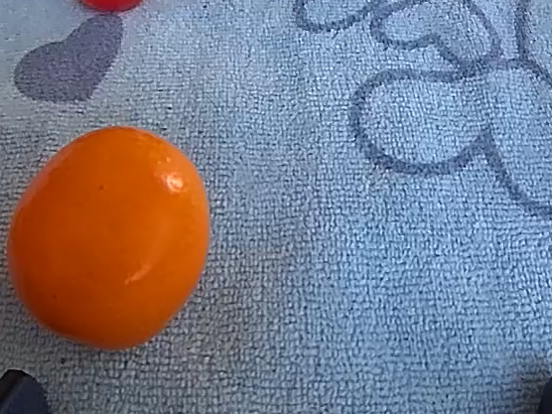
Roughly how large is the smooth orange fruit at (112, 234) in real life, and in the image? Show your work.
Actual size ~ 4.0 cm
Endpoints: (49, 329), (172, 145)
Apparent size = sqrt((172 - 49)**2 + (329 - 145)**2) = 221 px
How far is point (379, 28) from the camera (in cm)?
16.2
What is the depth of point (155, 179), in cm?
10.5
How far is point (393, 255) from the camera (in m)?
0.125
